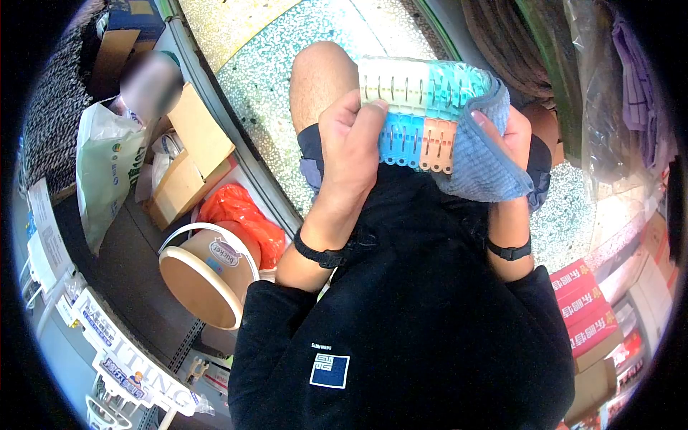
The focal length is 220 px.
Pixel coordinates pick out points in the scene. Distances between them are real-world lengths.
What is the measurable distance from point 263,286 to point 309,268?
0.263ft

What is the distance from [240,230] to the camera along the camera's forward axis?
72.6 cm

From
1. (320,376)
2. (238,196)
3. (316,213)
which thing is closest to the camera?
(320,376)

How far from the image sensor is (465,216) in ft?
1.08

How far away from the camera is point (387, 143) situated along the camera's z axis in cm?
21.8

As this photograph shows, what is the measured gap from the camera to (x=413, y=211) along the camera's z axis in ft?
1.15

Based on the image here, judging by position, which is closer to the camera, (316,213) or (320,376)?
(320,376)

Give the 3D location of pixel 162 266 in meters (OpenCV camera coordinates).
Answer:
(-0.714, 0.208, 0.602)

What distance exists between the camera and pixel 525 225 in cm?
23.3

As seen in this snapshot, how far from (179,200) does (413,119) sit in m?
0.70

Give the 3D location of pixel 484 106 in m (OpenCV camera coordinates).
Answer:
(0.114, -0.089, 0.143)

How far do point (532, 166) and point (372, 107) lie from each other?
0.39m

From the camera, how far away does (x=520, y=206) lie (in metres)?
0.21

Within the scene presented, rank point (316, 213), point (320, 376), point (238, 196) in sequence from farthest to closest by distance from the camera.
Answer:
1. point (238, 196)
2. point (316, 213)
3. point (320, 376)

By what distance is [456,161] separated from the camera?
180 mm

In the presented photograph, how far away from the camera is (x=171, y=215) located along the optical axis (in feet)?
1.91

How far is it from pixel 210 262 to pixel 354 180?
54.4cm

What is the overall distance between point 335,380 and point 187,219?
73.7 centimetres

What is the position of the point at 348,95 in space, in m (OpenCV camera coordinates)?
(0.000, -0.121, 0.206)

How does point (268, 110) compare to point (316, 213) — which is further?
point (268, 110)

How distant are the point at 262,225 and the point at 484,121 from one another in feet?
2.34

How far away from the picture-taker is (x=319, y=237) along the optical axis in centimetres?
27.1
